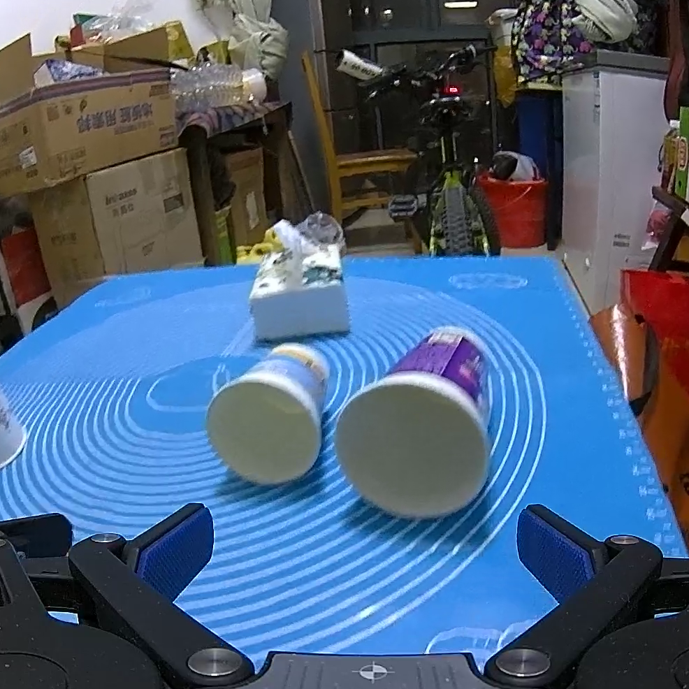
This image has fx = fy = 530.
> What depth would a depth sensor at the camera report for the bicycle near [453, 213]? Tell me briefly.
Roughly 864 mm from the viewpoint.
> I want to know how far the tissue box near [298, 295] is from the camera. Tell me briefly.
About 473 mm.
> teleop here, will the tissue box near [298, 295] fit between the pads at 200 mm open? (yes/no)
yes
